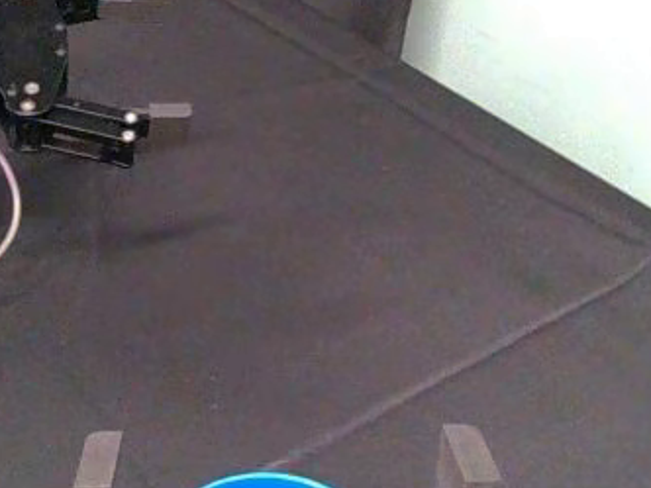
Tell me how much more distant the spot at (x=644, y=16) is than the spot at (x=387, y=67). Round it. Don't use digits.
Thirteen centimetres.
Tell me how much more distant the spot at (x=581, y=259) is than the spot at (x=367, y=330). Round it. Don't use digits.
Six centimetres.
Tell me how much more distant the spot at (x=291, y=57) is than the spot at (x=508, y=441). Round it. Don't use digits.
Twenty-eight centimetres.
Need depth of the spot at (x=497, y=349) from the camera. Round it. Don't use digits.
Thirty-eight centimetres.
